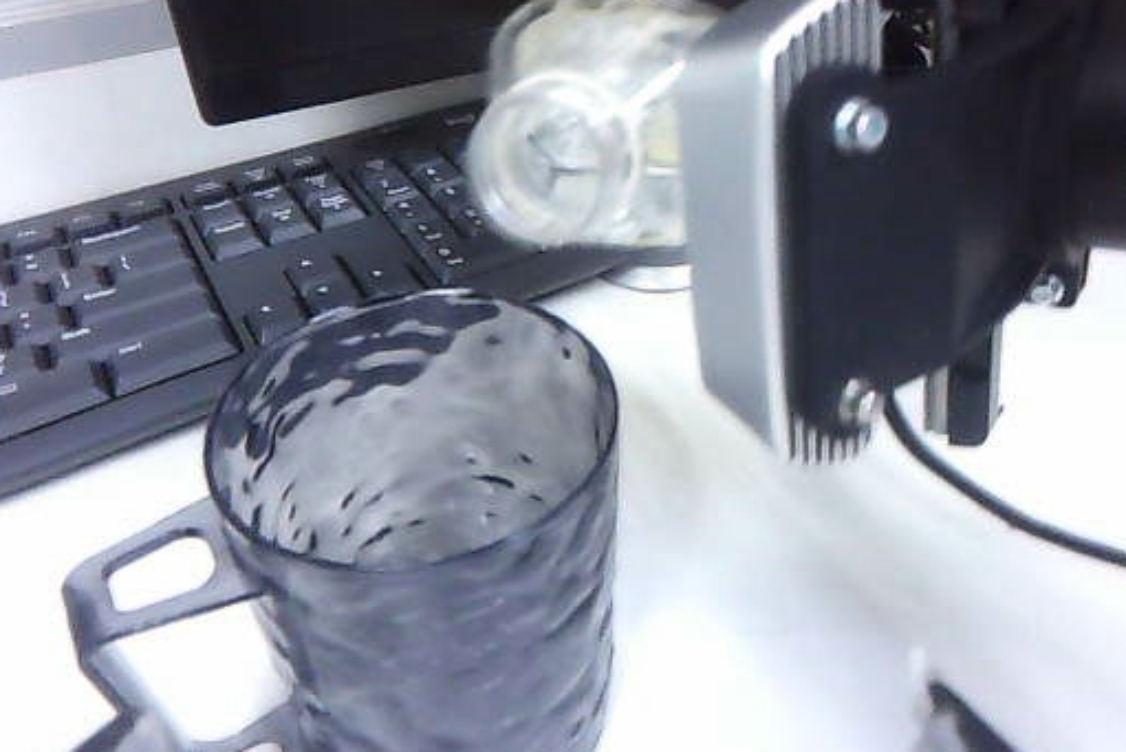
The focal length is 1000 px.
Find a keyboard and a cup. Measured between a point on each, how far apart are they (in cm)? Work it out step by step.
Keyboard: at (87, 329), depth ≈ 32.3 cm
Cup: at (408, 510), depth ≈ 25.3 cm
Gap across the image ≈ 12.7 cm
Depth gap = 32.3 - 25.3 = 7.0 cm
Distance = sqrt(gap across the image^2 + depth gap^2) = sqrt(12.7^2 + 7.0^2) = 14.5 cm
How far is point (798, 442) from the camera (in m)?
0.156
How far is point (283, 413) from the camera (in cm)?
21.2
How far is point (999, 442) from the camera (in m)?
0.318
